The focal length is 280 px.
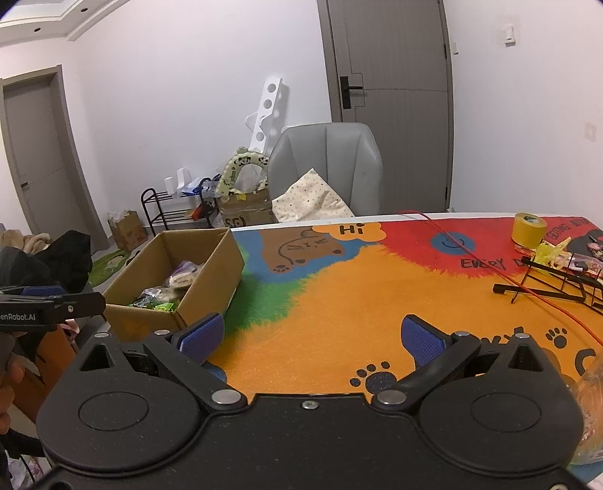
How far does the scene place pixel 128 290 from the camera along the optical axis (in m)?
0.385

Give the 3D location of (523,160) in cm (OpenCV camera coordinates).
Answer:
(94.1, -39.1, 93.1)

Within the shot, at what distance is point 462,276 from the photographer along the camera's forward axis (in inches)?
17.09

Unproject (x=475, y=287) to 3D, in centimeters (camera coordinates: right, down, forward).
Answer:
(27.3, 6.3, 40.4)

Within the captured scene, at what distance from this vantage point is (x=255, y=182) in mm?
1830

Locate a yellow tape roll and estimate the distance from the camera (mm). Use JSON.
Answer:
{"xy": [529, 227], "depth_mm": 447}

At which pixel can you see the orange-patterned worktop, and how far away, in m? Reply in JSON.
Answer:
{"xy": [339, 301], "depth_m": 0.427}

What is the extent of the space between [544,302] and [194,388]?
0.502 m

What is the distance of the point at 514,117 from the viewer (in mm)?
925

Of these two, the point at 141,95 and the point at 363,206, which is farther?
the point at 141,95

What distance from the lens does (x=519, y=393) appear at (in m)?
0.047

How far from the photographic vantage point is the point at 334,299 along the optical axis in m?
0.435

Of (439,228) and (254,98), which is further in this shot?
(254,98)

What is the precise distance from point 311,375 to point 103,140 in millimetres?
2853

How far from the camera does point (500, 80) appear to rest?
947 millimetres

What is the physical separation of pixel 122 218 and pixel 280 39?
6.658 feet

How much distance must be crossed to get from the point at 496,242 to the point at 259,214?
1.598m

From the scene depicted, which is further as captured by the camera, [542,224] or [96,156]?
[96,156]

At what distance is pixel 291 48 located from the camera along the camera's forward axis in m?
1.579
